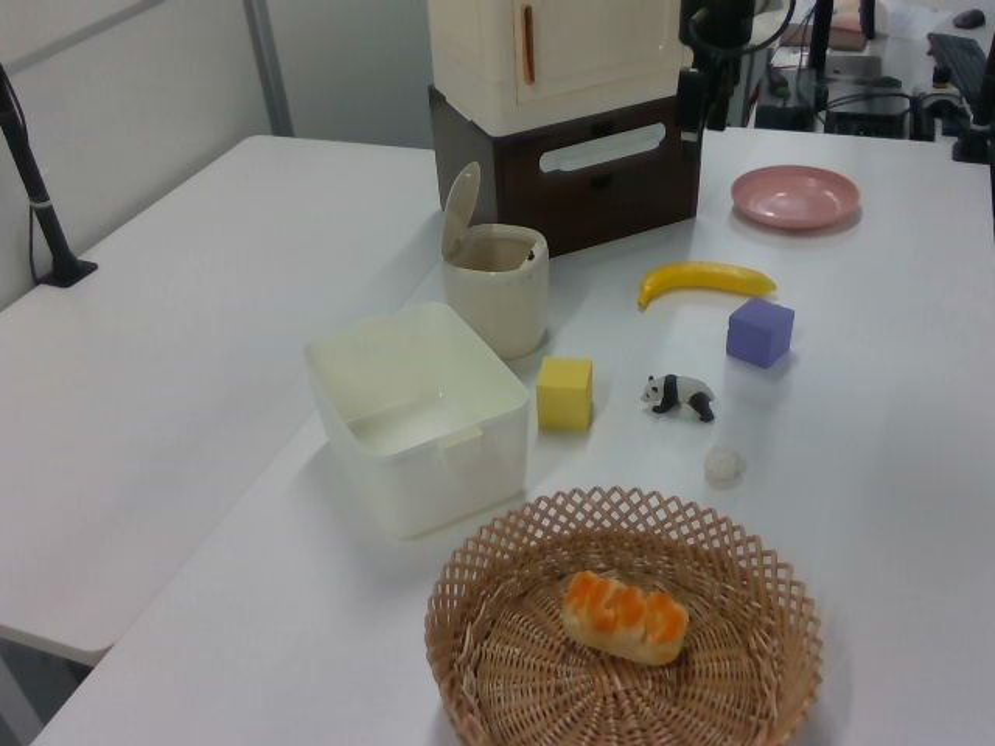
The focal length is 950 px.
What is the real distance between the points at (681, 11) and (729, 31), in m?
0.055
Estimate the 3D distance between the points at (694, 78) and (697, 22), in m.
0.056
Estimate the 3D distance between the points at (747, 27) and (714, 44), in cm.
3.8
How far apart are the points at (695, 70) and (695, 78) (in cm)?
1.4
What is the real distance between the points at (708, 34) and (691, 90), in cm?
5.7
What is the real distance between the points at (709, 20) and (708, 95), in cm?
8.1
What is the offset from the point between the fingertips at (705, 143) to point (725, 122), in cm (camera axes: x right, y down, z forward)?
2.7, -3.0, 2.0
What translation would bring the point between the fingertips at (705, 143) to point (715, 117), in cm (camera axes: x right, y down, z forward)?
1.7, -3.6, 2.2
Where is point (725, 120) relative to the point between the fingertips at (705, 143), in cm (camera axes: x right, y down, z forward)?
2.7, -3.1, 1.9
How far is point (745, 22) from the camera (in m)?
0.951
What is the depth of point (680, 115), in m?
0.977
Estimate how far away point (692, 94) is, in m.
0.967
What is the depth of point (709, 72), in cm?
97.1
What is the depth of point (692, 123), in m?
0.974
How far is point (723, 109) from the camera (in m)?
1.071
